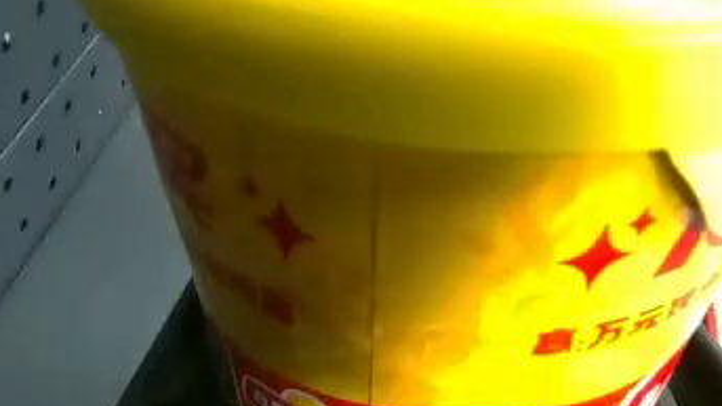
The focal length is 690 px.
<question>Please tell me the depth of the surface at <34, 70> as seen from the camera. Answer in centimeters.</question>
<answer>30 centimeters</answer>
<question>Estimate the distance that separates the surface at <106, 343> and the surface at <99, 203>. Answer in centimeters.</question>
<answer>8 centimeters</answer>
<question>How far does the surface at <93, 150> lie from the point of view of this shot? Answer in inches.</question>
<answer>14 inches</answer>
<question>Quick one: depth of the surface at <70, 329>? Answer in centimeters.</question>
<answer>28 centimeters</answer>
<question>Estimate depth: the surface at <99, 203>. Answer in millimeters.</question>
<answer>324 millimeters</answer>
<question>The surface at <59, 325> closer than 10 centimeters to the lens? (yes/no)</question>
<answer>no</answer>
